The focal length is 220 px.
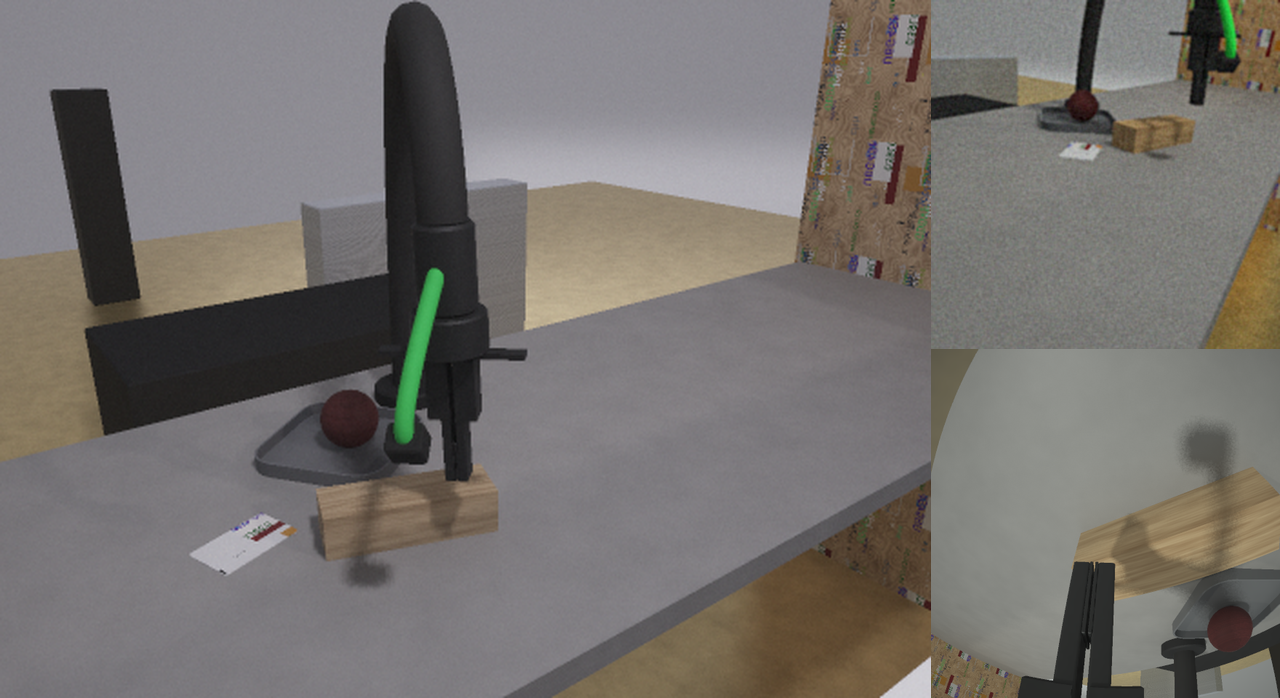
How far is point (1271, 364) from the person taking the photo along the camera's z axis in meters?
0.091

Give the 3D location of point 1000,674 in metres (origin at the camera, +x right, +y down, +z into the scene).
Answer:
(-0.563, 0.800, 0.871)

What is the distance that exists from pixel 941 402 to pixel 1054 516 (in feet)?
1.985

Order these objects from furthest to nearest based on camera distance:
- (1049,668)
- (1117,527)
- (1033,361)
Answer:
(1049,668), (1117,527), (1033,361)

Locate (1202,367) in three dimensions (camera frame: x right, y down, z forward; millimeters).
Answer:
(62, -101, 106)

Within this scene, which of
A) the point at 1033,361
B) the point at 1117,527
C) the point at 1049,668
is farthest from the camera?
the point at 1049,668

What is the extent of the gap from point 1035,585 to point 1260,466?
284 mm

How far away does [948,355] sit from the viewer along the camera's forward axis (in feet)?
1.030

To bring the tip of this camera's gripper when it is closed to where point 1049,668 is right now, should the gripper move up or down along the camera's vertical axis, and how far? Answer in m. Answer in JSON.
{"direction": "down", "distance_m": 0.472}

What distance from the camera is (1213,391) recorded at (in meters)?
0.114

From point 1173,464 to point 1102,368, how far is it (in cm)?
8.5

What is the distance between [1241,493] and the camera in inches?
5.16

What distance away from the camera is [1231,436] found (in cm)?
13.2

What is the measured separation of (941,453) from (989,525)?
0.299ft

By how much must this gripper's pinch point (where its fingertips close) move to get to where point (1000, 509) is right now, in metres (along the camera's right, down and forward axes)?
(-0.098, -0.040, 0.086)

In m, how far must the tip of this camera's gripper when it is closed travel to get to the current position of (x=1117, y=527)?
0.074

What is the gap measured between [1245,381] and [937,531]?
360mm

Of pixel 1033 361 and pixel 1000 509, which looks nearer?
pixel 1033 361

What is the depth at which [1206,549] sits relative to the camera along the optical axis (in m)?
0.145

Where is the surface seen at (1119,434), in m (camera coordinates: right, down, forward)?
(0.009, -0.062, 0.143)

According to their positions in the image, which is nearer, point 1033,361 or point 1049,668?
point 1033,361

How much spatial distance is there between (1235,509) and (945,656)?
1.255 meters

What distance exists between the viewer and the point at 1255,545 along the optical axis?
0.137 metres

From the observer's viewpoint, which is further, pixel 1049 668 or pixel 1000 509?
pixel 1049 668

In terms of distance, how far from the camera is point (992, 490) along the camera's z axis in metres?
0.184

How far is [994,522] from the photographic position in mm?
208
